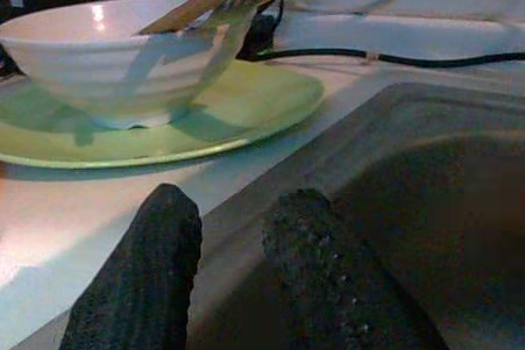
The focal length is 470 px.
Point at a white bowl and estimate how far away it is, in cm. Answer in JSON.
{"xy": [132, 80], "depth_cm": 25.0}
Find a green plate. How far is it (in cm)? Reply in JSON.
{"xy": [256, 99], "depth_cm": 31.8}
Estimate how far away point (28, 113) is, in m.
0.323
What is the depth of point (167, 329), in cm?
6.4
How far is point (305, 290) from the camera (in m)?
0.075
